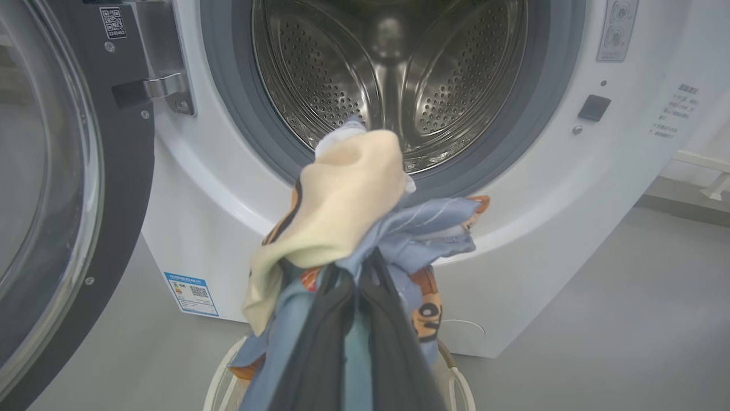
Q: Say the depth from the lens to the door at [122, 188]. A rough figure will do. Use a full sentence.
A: The z-distance from the camera to the door at [122, 188] is 225 millimeters.
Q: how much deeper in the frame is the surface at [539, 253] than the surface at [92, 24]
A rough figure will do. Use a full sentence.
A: With the surface at [92, 24] set to zero depth, the surface at [539, 253] sits at 156 millimeters.
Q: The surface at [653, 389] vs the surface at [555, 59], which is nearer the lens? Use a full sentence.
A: From the camera's viewpoint, the closer of the surface at [653, 389] and the surface at [555, 59] is the surface at [555, 59].
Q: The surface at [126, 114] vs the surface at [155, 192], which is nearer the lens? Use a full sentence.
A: Of the two, the surface at [126, 114] and the surface at [155, 192], the one nearest the camera is the surface at [126, 114].
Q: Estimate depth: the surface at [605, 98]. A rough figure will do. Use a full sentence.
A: The camera sees the surface at [605, 98] at a depth of 236 millimeters.
